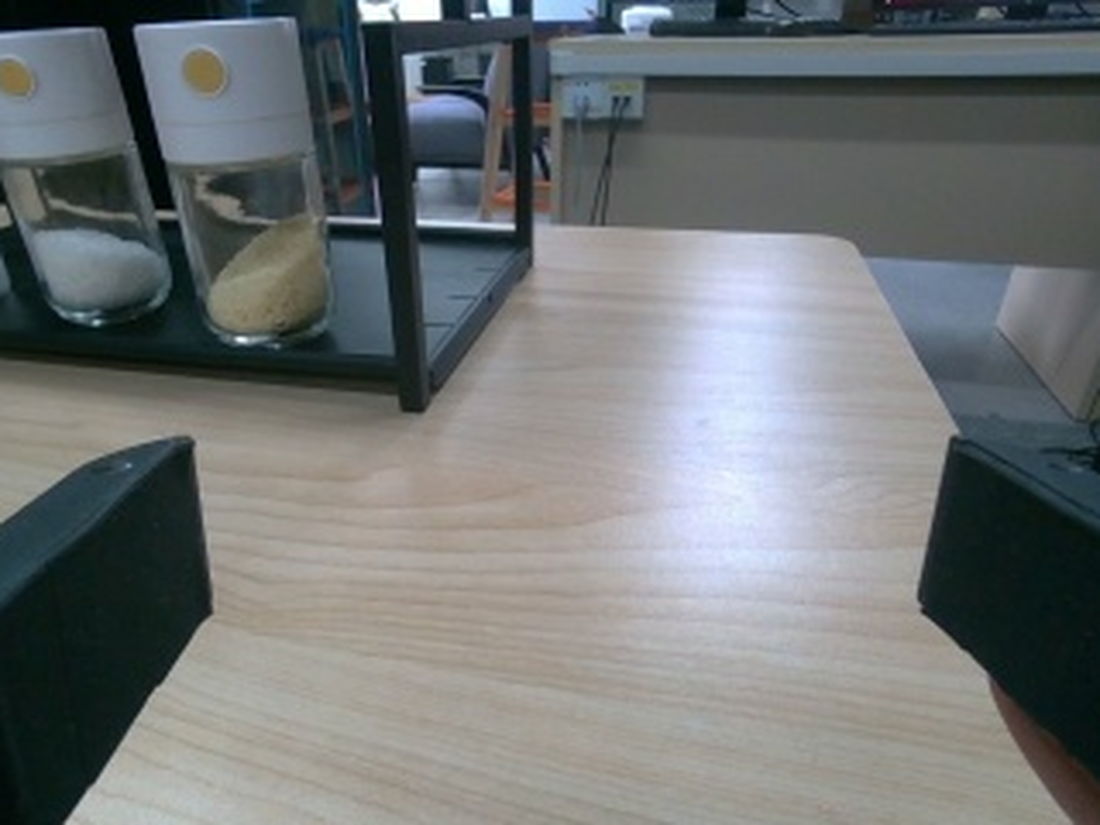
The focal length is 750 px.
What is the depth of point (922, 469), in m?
0.26
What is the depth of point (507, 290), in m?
0.41
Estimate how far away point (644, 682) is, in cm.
17.8
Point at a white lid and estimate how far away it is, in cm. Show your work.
Pixel: (221, 63)
Opposite edges: (148, 97), (302, 82)
Apparent size = √((302 - 148)² + (97 - 82)²) = 155 px
Physical size ≈ 5.7 cm
Depth = focal length × physical size / apparent size = 750 × 5.7 / 155 = 27.6 cm
